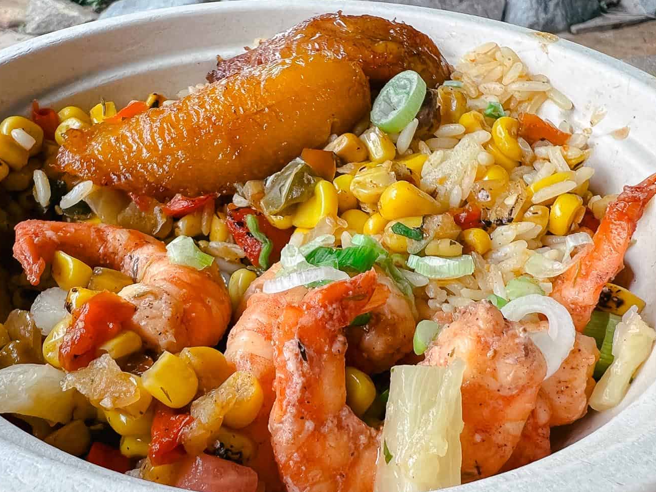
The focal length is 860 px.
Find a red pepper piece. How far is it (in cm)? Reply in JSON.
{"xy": [93, 328], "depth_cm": 21.9}
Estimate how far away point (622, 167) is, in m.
0.277
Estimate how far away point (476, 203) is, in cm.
27.0
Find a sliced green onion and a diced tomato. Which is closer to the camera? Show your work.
Sliced green onion: at (441, 265), depth ≈ 25.0 cm
Diced tomato: at (216, 476), depth ≈ 20.1 cm
Comparison: 20.1 < 25.0
Answer: diced tomato
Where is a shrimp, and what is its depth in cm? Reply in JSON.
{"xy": [321, 395], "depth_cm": 19.7}
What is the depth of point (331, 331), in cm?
20.1
